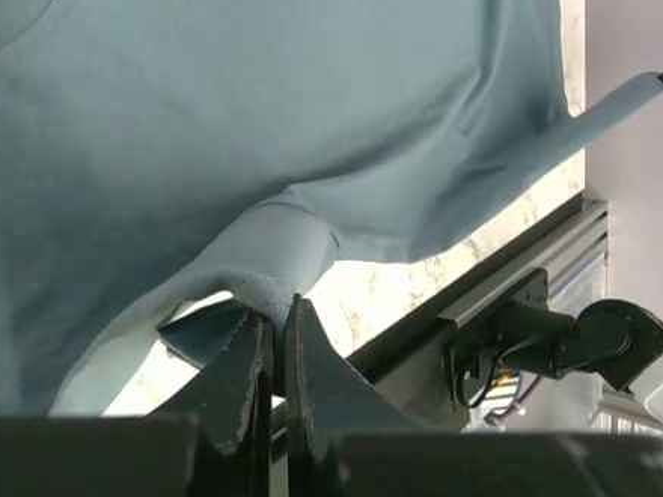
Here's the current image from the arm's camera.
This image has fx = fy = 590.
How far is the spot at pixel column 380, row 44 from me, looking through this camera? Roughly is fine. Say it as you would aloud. Forty-one centimetres
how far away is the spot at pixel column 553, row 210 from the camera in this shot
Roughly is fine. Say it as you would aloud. Seventy centimetres
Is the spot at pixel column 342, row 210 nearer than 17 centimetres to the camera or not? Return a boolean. False
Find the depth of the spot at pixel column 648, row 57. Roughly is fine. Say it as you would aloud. Seventy centimetres
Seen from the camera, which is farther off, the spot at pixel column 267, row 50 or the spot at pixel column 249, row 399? The spot at pixel column 267, row 50
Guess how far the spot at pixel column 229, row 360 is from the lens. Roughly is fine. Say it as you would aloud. Ten centimetres
